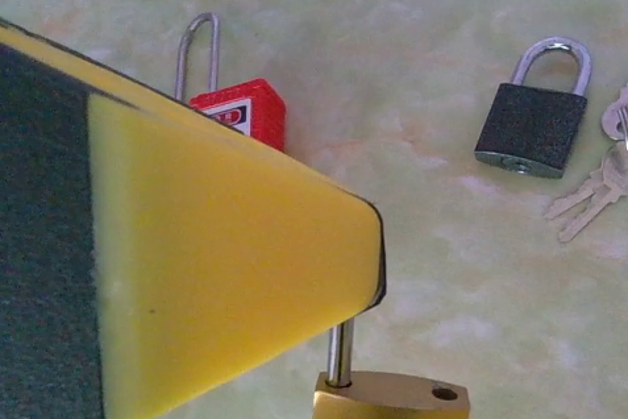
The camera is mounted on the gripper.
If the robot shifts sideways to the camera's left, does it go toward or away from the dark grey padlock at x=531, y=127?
away from

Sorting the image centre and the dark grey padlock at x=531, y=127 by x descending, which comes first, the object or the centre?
the object

